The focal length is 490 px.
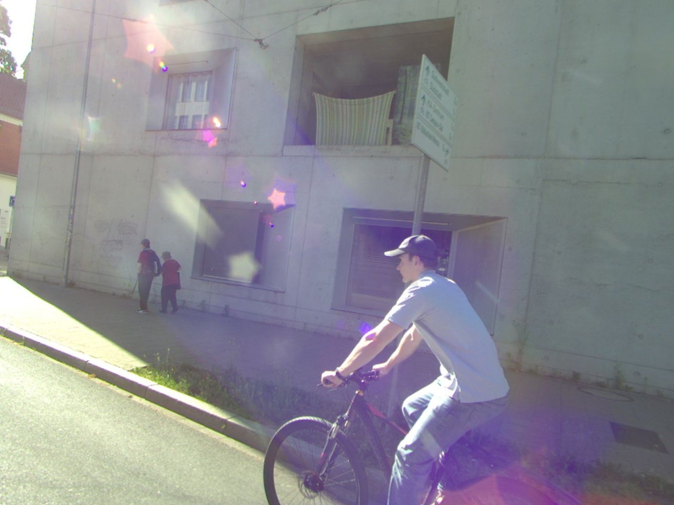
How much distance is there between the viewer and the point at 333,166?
35.6 ft

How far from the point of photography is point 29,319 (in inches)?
332

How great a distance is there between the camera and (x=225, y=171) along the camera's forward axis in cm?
1199

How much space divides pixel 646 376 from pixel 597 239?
2.27 meters

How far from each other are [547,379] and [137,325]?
744cm

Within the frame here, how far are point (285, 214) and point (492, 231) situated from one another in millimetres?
4504

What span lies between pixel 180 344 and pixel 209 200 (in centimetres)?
514

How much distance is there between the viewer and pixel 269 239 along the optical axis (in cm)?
1182

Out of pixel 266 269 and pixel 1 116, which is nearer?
pixel 266 269

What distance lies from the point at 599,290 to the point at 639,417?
2.52 meters

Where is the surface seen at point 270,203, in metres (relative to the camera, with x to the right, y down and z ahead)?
(-1.55, -1.07, 11.36)

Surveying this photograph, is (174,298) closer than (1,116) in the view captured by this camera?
Yes

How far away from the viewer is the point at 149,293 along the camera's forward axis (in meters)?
10.8

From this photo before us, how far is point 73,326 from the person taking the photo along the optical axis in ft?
27.1

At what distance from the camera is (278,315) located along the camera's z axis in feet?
36.5

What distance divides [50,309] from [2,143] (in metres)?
24.7

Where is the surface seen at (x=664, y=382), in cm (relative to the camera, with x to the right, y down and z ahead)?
(521, 201, 827)

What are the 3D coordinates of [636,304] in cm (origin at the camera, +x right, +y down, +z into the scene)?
(489, 83, 849)

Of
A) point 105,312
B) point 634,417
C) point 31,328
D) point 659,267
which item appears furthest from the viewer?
point 105,312

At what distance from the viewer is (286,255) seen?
11.2 metres

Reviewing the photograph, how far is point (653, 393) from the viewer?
27.2 ft

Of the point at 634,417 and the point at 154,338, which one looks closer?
the point at 634,417

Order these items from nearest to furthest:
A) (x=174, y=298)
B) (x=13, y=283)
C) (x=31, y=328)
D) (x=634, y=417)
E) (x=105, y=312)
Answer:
(x=634, y=417)
(x=31, y=328)
(x=105, y=312)
(x=174, y=298)
(x=13, y=283)
